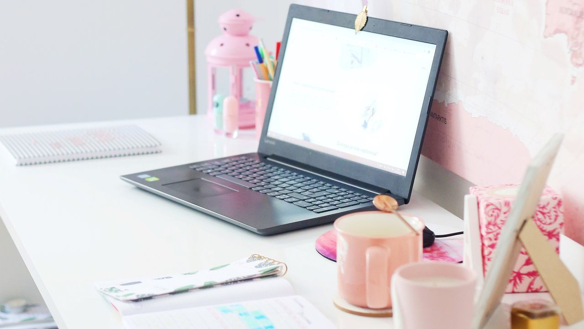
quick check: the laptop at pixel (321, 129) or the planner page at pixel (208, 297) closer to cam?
The planner page
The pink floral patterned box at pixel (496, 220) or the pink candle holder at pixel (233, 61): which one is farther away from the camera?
The pink candle holder
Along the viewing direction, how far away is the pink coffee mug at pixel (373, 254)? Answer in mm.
Around 1057 mm
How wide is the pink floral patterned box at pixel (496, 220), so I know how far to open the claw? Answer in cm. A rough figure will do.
Around 10 cm
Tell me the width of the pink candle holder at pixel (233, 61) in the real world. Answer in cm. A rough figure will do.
Around 9 cm
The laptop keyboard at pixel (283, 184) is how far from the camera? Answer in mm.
Around 1490 mm
